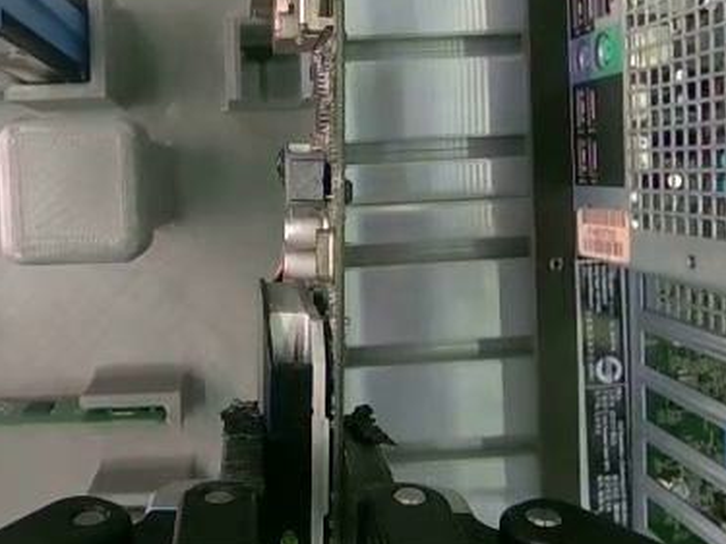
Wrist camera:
**Question:** Range to the card near (304,215) in millimetres? Roughly is fine.
**Answer:** 149 millimetres

**Question:** From where this photo was taken, how far away is the spot at pixel (244,359) in millimetres? Roughly is fine.
**Answer:** 294 millimetres

**Question:** Camera-to-spot at pixel (22,411) range in millimetres? Roughly is fine.
**Answer:** 267 millimetres

**Question:** Which object, the spot at pixel (188,161) or the spot at pixel (279,312), has more distance to the camera?
**Answer:** The spot at pixel (188,161)

**Question:** Range to the spot at pixel (72,12) in millimetres? Roughly is fine.
**Answer:** 224 millimetres

**Question:** Pick the farther one: the spot at pixel (701,308) or the spot at pixel (461,41).
**Answer:** The spot at pixel (461,41)

